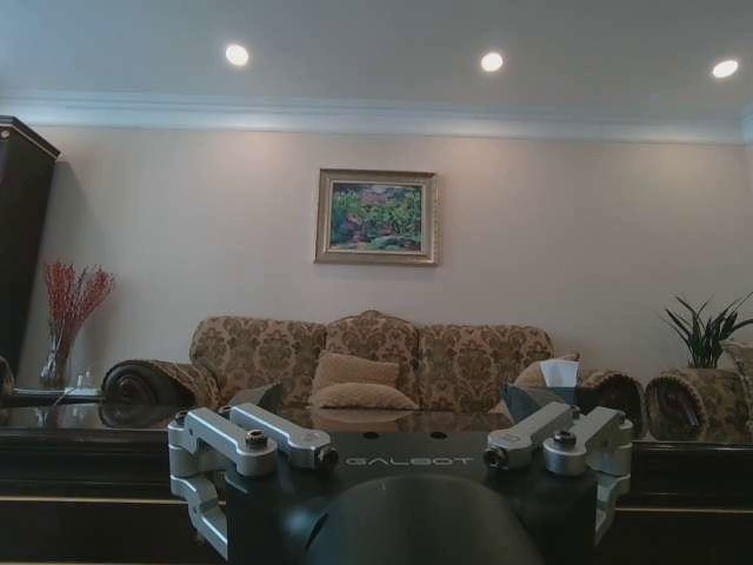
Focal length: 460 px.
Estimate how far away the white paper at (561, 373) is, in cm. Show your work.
Actual size ≈ 8.2 cm
Edge pixels: (542, 373), (577, 373)
Apparent size = 577 - 542 = 35 px
Depth = focal length * actual size / apparent size = 460 * 8.2 / 35 = 107.8 cm
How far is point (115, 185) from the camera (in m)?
3.112
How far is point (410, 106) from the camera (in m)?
3.248
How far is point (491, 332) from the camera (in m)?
2.631
